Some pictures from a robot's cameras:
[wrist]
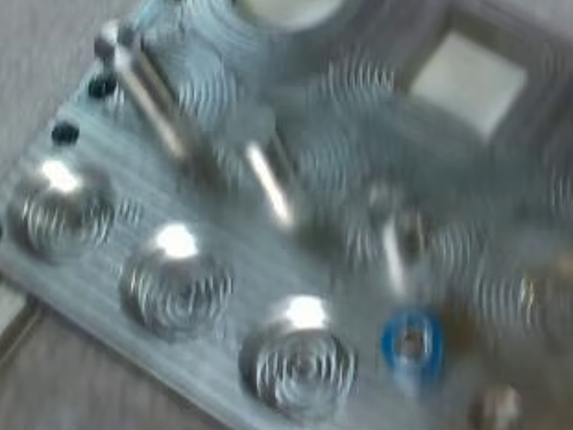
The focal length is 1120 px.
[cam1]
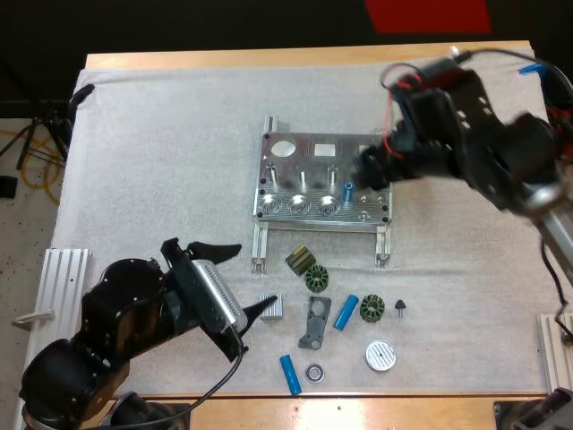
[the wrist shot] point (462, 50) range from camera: 39 centimeters
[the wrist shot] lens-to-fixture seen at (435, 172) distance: 39 centimeters
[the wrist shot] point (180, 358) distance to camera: 38 centimeters
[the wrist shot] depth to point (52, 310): 40 centimeters
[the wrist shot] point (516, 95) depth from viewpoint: 39 centimeters
